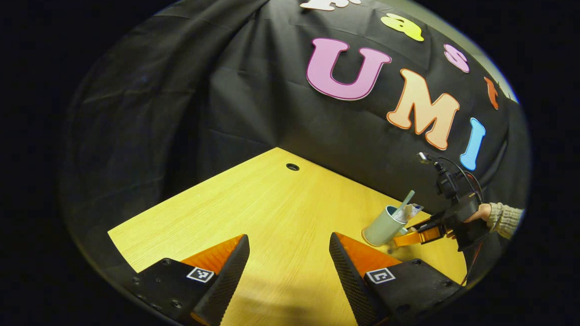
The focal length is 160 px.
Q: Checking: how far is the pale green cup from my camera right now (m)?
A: Approximately 0.304 metres
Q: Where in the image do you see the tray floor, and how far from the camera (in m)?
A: I can't see the tray floor here.
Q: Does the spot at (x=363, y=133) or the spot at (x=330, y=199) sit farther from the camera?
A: The spot at (x=363, y=133)
